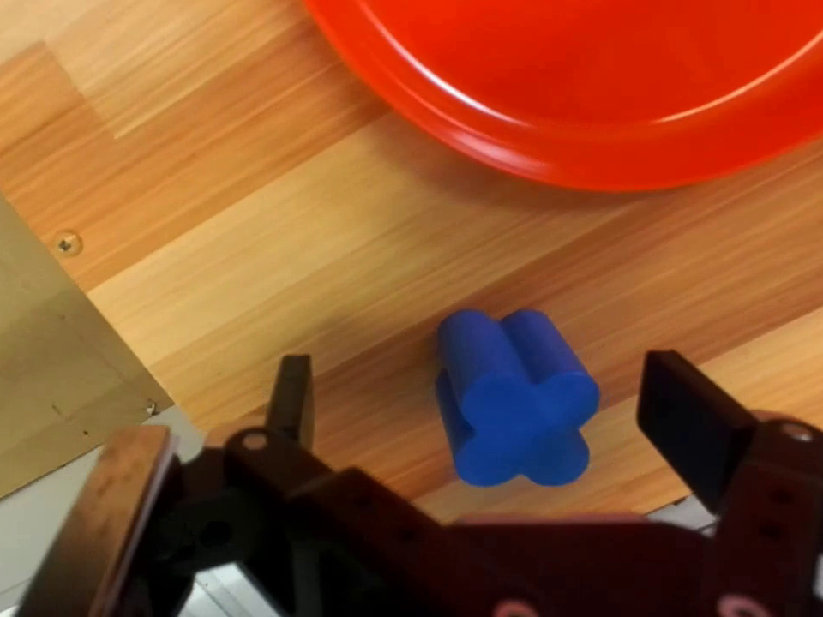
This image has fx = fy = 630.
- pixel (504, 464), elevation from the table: 1.7 inches
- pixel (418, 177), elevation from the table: 0.0 inches
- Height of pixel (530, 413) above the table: 1.7 inches
